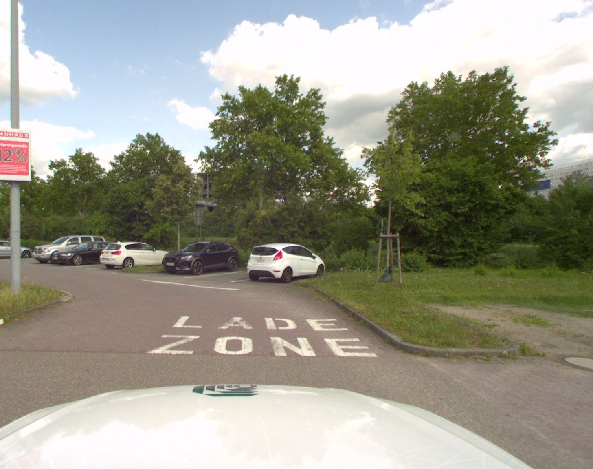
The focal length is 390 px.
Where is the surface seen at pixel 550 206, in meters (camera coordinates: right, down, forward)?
(10.53, -1.17, 19.55)

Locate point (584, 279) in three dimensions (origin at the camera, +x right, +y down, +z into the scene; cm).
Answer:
(882, 141, 1462)

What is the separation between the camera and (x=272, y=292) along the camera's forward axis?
1179cm

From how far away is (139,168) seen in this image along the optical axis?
37817 millimetres

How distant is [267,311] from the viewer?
8509mm

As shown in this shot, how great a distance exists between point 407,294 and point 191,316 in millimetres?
5243

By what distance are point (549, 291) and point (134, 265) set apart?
16765 mm

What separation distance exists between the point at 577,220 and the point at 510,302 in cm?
1119

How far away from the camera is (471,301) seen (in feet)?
32.3

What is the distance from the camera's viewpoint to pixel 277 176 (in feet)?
109

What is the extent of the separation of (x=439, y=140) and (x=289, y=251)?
52.2 feet

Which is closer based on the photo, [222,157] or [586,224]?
[586,224]

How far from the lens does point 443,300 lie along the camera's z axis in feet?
33.1

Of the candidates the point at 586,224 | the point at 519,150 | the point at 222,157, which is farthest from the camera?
the point at 222,157

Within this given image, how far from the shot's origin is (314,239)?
24.8m

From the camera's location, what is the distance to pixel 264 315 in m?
7.97

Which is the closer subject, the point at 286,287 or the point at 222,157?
the point at 286,287

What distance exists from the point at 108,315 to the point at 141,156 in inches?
1378

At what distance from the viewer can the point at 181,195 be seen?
1999 centimetres

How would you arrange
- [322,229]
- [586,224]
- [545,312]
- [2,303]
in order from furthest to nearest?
1. [322,229]
2. [586,224]
3. [545,312]
4. [2,303]

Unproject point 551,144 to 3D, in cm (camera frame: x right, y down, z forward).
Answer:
(1543, -555, 2849)

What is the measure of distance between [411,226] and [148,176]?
2957cm

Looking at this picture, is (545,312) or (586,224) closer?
(545,312)
